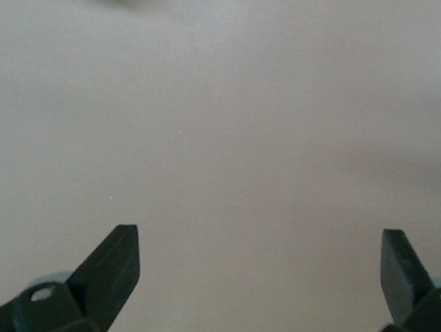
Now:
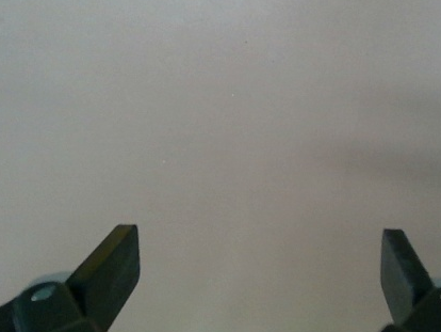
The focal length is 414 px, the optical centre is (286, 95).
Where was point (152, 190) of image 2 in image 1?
[99, 226]
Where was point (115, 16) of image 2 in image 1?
[63, 52]
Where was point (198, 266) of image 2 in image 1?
[145, 304]
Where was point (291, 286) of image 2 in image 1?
[239, 326]
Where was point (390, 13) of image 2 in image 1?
[334, 51]
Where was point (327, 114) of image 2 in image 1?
[273, 152]
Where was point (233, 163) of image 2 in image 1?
[180, 200]
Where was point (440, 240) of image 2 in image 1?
hidden
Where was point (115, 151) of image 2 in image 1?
[62, 186]
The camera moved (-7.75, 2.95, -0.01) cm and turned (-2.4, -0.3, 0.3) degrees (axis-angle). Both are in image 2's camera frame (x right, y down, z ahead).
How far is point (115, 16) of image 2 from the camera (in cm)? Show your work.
Same point in image 1: (63, 52)
Lens distortion: small
Without the rotation = (63, 52) rotated by (2.4, 0.3, -0.3) degrees = (64, 36)
Shift in x = 64 - 115 = -51 px
Pixels from centre = 64 - 286 = -222 px
Depth = (focal length × move right - pixels from centre × move ahead) / shift = (414 × (-7.75) - (-222) × (-0.01)) / (-51) = (-3208.5 - 2.22) / (-51) = -3210.72 / (-51) = 63.0 cm
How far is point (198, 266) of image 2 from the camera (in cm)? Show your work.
Same point in image 1: (145, 304)
Lens distortion: small
Without the rotation = (145, 304) rotated by (2.4, 0.3, -0.3) degrees = (151, 283)
Shift in x = 151 - 198 = -47 px
Pixels from centre = 151 - 286 = -135 px
Depth = (focal length × move right - pixels from centre × move ahead) / shift = (414 × (-7.75) - (-135) × (-0.01)) / (-47) = (-3208.5 - 1.35) / (-47) = -3209.85 / (-47) = 68.3 cm
